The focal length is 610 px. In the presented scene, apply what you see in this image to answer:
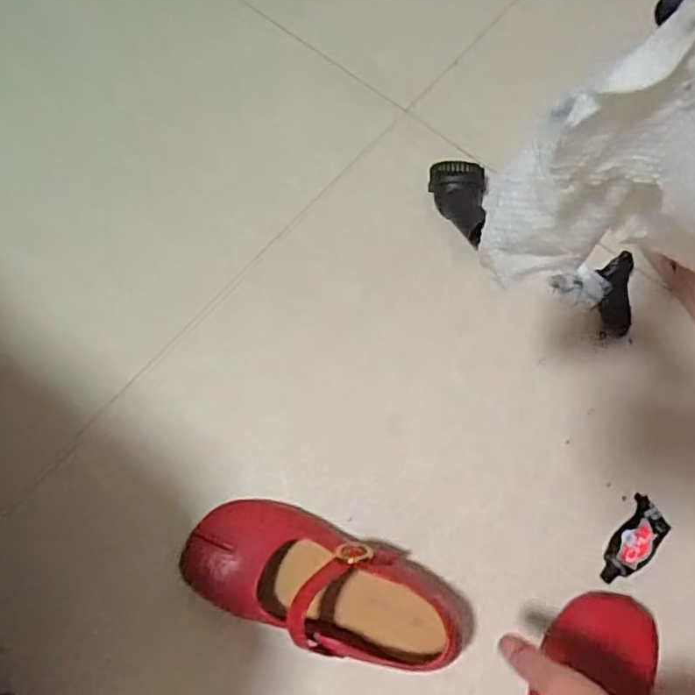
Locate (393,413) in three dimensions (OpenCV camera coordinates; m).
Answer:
(0.050, 0.068, 0.651)

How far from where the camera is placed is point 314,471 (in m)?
0.628

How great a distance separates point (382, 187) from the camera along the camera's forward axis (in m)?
0.726

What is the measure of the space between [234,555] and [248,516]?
0.109 feet

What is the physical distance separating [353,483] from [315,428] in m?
0.068

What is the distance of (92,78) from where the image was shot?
82.6 centimetres

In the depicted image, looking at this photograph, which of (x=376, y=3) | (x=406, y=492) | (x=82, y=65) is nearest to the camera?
(x=406, y=492)

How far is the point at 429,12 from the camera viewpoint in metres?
1.023

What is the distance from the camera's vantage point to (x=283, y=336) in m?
0.689

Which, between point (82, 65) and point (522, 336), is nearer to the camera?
point (522, 336)

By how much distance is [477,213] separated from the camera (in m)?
0.665

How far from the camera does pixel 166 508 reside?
0.655 meters

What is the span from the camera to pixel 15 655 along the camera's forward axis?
58.4 centimetres

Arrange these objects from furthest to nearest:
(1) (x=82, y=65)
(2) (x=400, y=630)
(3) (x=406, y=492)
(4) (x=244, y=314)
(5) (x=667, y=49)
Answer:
(1) (x=82, y=65) > (4) (x=244, y=314) > (3) (x=406, y=492) > (2) (x=400, y=630) > (5) (x=667, y=49)

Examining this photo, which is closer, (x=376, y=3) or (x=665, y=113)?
(x=665, y=113)

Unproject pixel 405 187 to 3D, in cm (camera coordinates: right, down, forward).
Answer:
(7.1, -19.6, 72.8)

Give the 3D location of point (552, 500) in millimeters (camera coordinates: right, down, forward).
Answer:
(206, 152, 614)

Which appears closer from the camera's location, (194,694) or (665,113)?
(665,113)

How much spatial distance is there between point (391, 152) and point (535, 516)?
0.442 meters

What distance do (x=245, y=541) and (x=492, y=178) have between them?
48.4 centimetres

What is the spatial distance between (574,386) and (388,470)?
0.218m

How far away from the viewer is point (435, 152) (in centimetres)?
72.6

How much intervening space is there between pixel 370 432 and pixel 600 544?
0.250 m
